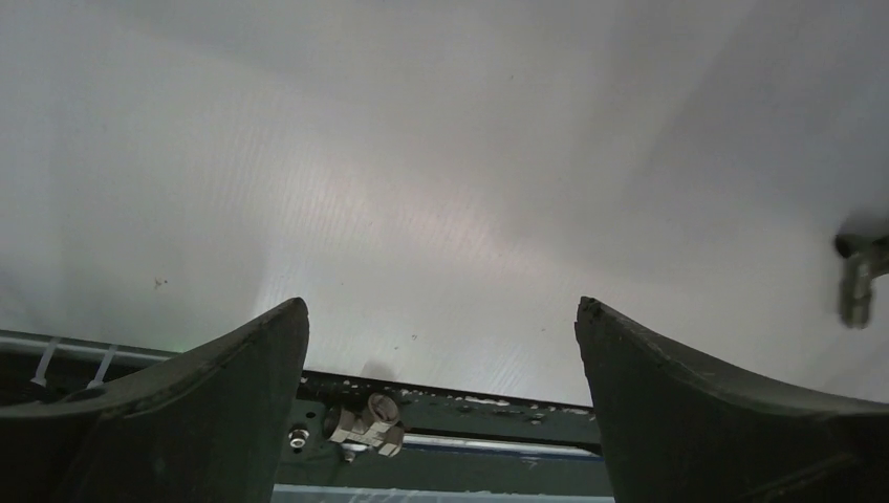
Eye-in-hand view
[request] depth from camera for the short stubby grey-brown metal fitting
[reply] 12.7 inches
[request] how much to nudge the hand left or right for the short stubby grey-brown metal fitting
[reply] right: 11.9 inches
